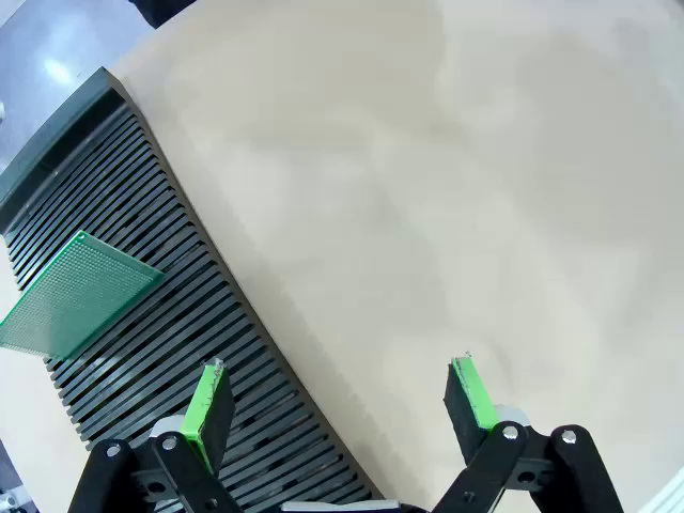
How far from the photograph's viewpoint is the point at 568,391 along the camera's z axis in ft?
0.733

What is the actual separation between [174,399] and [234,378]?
0.152 feet

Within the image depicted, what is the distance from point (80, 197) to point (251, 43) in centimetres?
18.7

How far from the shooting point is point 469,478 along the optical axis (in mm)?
78

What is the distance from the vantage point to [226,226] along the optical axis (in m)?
0.261

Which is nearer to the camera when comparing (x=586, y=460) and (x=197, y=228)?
(x=586, y=460)

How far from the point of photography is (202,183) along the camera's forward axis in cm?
26.7

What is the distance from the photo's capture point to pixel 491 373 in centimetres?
23.1

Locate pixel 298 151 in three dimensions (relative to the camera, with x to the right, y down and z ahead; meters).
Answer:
(-0.030, -0.078, 0.263)

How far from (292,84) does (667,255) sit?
1.060 feet

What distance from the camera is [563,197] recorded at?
0.789 feet

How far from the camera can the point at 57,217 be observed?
0.837 feet

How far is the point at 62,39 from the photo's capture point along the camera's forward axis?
138.1 cm

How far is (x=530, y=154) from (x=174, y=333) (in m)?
0.273

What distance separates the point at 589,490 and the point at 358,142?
24.1cm

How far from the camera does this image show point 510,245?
0.241m

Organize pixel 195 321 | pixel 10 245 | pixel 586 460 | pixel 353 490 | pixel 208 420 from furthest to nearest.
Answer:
pixel 10 245 > pixel 195 321 > pixel 353 490 > pixel 208 420 > pixel 586 460

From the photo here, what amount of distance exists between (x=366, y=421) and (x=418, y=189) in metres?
0.156

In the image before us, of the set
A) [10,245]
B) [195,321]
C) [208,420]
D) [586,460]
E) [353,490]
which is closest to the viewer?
[586,460]

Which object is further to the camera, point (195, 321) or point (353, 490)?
point (195, 321)

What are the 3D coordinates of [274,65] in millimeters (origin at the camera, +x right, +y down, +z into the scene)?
(-53, -155, 275)

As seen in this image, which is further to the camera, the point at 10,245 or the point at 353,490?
the point at 10,245

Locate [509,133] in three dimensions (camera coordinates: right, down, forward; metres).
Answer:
(0.121, -0.093, 0.250)
